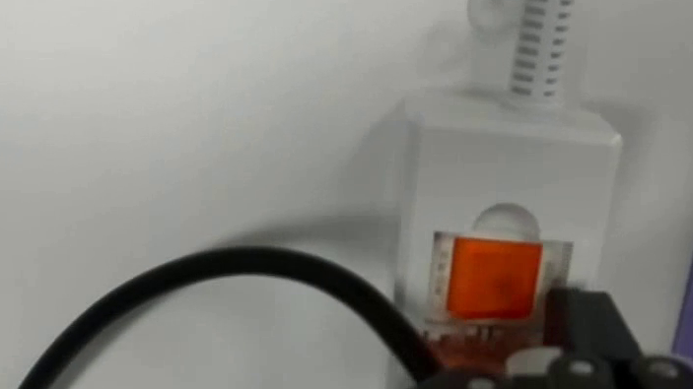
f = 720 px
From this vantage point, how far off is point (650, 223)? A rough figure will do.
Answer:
0.20 metres
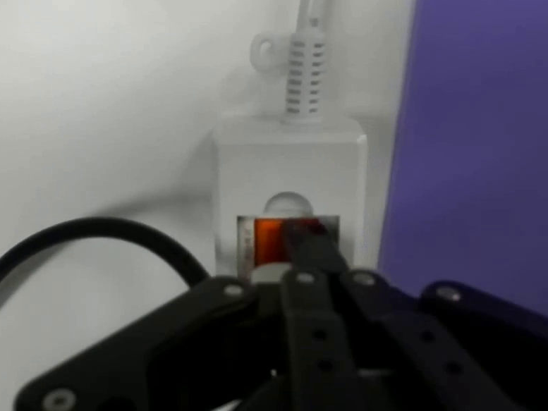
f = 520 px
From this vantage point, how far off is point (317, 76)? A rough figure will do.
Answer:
0.18 metres
